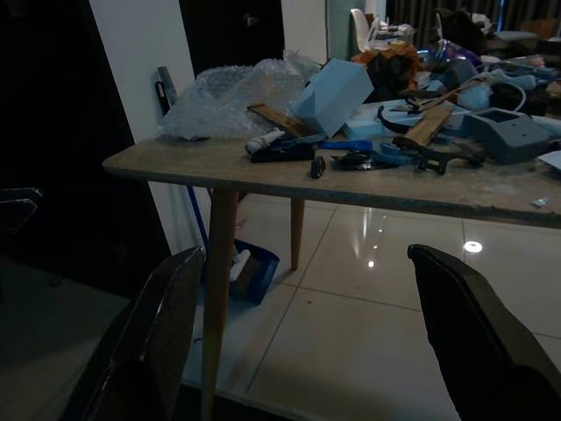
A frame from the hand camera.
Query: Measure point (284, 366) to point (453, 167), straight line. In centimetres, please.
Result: Around 81.0 cm.
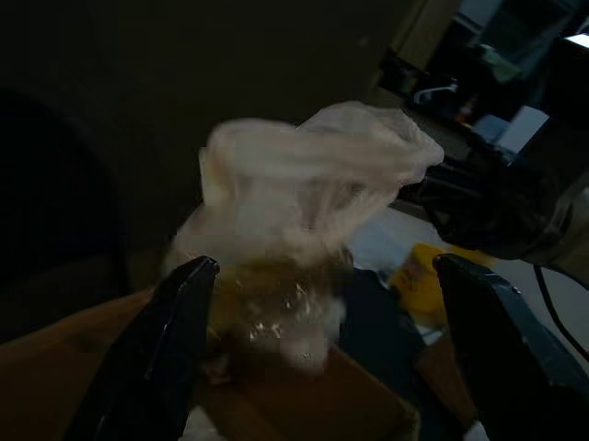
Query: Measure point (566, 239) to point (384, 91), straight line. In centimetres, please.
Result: Around 41.2 cm.
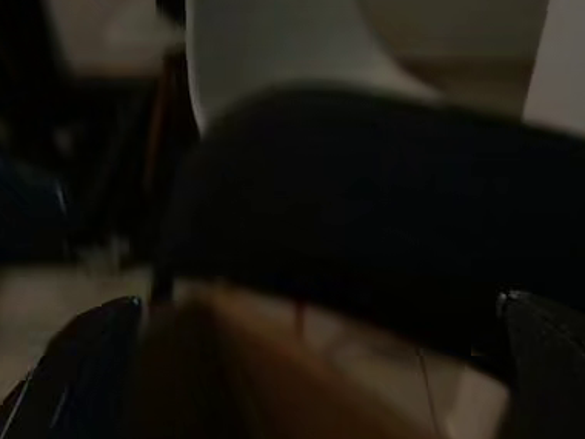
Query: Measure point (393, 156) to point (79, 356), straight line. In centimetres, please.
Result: Around 34.5 cm.
